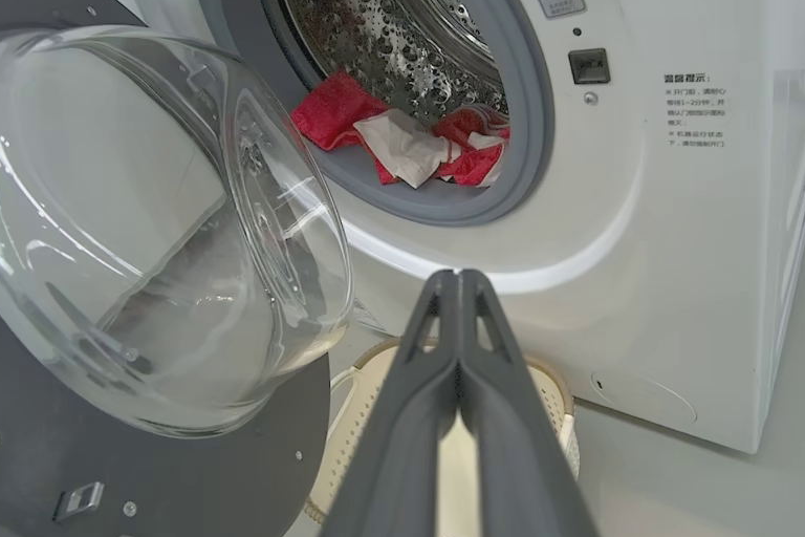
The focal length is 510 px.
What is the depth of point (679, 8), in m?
0.221
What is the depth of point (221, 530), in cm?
28.2
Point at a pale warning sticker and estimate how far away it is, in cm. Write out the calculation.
Location: (696, 95)
Edge pixels: (694, 73), (698, 148)
Span in the image = √((698 - 694)² + (148 - 73)²) = 75 px
Physical span ≈ 3.8 cm
Depth = focal length · physical span / span in the image = 510 · 3.8 / 75 = 25.8 cm
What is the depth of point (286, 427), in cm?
38.2
